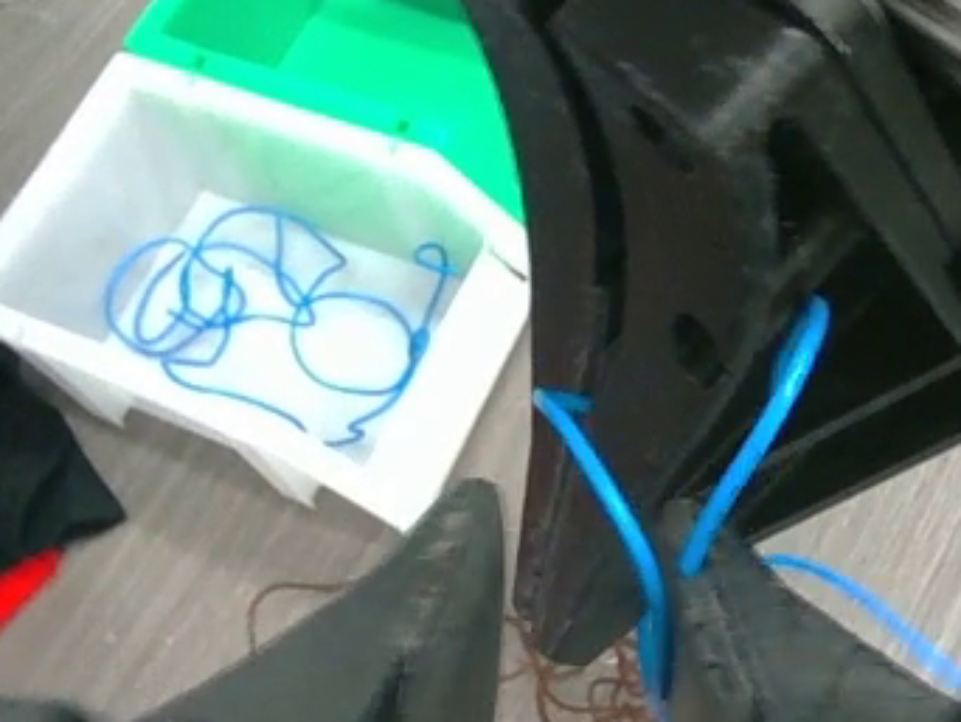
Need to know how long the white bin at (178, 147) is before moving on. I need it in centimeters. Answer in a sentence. From one end to the other, the white bin at (178, 147) is roughly 18.6 cm.
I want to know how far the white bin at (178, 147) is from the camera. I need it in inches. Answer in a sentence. The white bin at (178, 147) sits 19.1 in from the camera.
